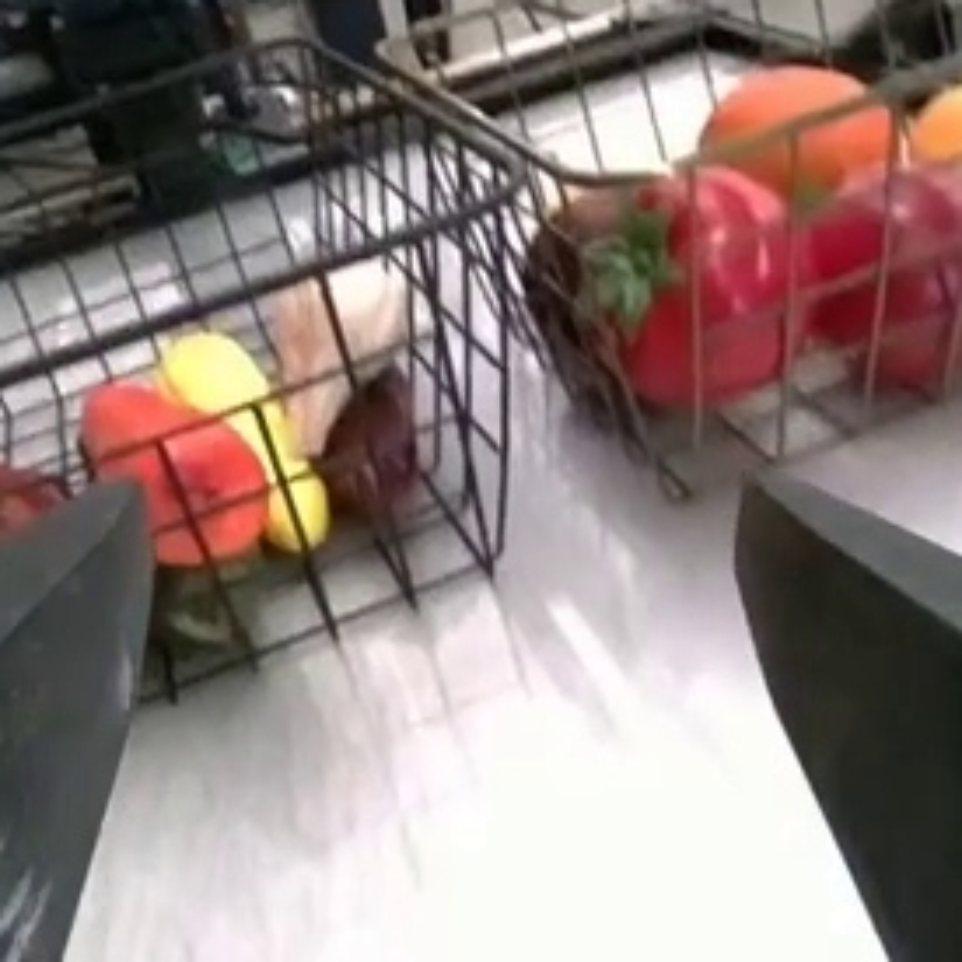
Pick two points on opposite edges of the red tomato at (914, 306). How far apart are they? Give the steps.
True size: about 7.1 cm
Opposite edges: (914, 169), (914, 386)
Size in pixels = 386 - 169 = 217 px
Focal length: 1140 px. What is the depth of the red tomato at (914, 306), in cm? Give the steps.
Depth = focal length * true size / size in pixels = 1140 * 7.1 / 217 = 37.3 cm
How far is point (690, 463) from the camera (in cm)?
37.6
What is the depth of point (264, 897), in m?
0.272
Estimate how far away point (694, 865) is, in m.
0.248
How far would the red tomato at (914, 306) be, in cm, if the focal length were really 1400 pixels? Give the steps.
Depth = focal length * true size / size in pixels = 1400 * 7.1 / 217 = 45.8 cm
